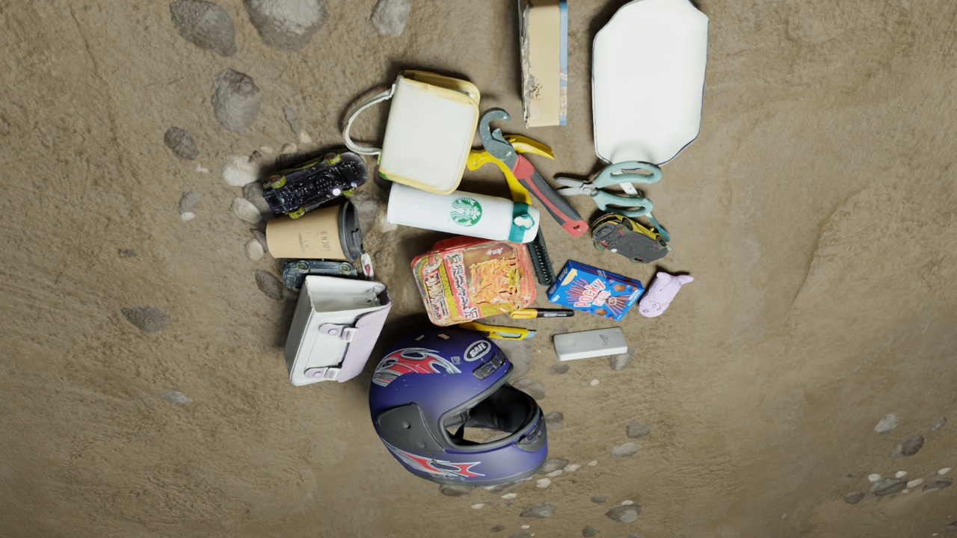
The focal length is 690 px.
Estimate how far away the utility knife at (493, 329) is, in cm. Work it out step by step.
Edges: (459, 326), (534, 335)
Actual size parallel to the image plane ≈ 14.2 cm
Size in pixels = √((534 − 459)² + (335 − 326)²) = 76 px
Distance = focal length × actual size / size in pixels = 690 × 14.2 / 76 = 128.9 cm
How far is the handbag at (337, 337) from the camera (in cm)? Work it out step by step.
Edges: (337, 276), (337, 381)
Actual size parallel to the image plane ≈ 17.8 cm
Size in pixels = 381 − 276 = 105 px
Distance = focal length × actual size / size in pixels = 690 × 17.8 / 105 = 117.0 cm
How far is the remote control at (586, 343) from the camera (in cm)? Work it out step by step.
Edges: (554, 348), (625, 340)
Actual size parallel to the image plane ≈ 13.6 cm
Size in pixels = √((625 − 554)² + (348 − 340)²) = 71 px
Distance = focal length × actual size / size in pixels = 690 × 13.6 / 71 = 132.2 cm
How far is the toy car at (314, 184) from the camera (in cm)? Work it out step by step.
Edges: (267, 203), (364, 161)
Actual size parallel to the image plane ≈ 15.5 cm
Size in pixels = √((364 − 267)² + (203 − 161)²) = 106 px
Distance = focal length × actual size / size in pixels = 690 × 15.5 / 106 = 100.9 cm
